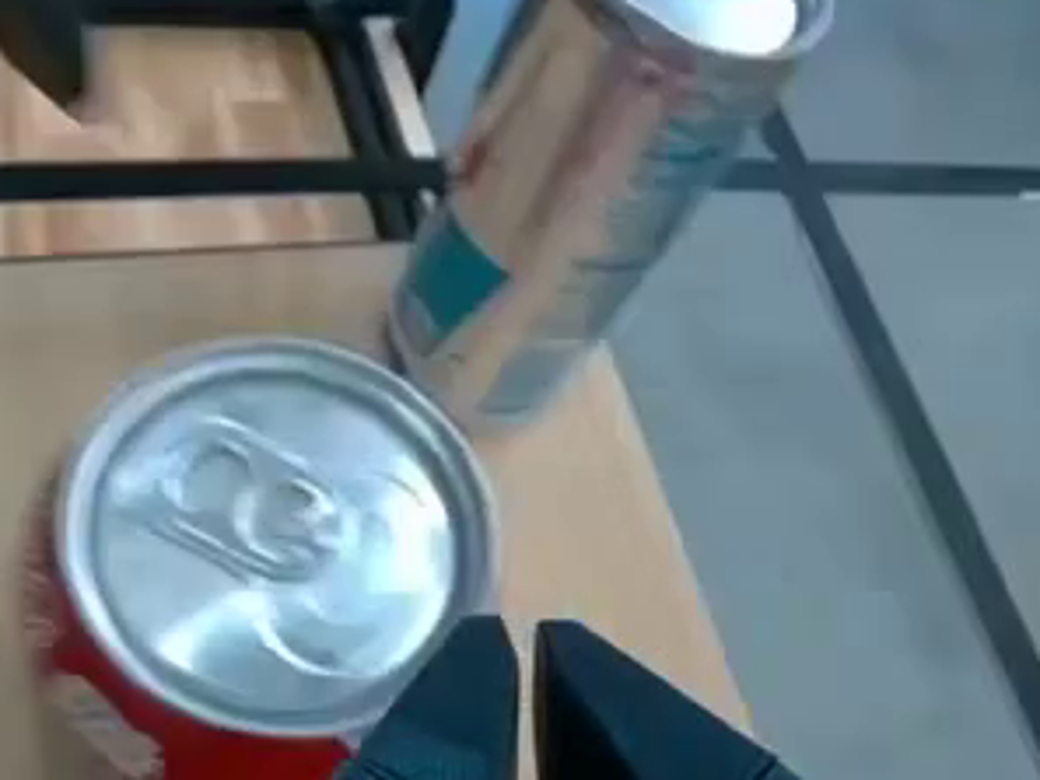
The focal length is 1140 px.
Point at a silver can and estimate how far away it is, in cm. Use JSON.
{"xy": [674, 8], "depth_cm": 19.7}
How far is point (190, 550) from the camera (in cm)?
13.7
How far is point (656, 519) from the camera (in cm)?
30.9
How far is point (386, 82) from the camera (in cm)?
54.9
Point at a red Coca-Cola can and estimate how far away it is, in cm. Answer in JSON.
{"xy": [260, 540], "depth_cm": 13.9}
